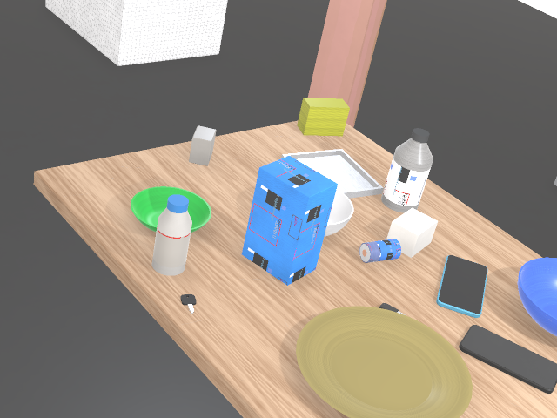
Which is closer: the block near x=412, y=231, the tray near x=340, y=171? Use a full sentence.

In the comparison between the block near x=412, y=231 and the tray near x=340, y=171, the closer to the camera is the block.

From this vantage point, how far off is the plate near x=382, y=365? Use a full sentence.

The camera is separated from the plate near x=382, y=365 by 1.18 metres.

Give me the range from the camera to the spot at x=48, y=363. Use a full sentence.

The depth of the spot at x=48, y=363 is 2.30 metres.

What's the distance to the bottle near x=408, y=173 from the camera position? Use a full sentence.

Seen from the camera, the bottle near x=408, y=173 lies at a depth of 1.51 metres.

